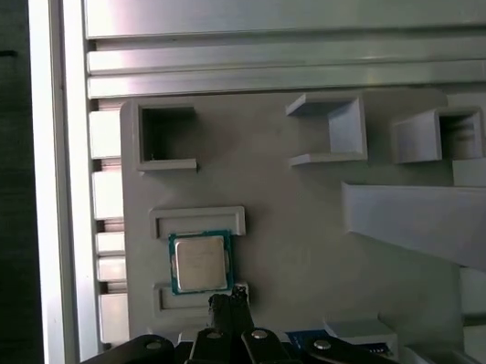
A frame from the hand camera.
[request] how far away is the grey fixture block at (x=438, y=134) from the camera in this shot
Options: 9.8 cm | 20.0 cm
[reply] 20.0 cm
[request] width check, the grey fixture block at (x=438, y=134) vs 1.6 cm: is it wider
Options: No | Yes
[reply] Yes
